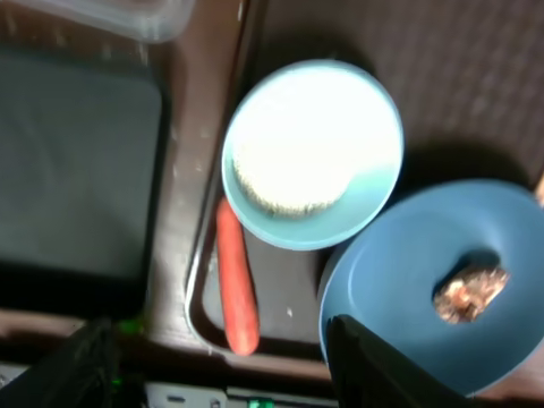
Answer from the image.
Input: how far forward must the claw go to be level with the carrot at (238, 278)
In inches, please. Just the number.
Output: 6.6
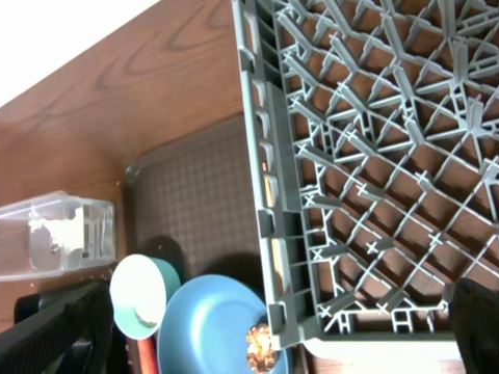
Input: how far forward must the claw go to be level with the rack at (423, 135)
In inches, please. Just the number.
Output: 11.1
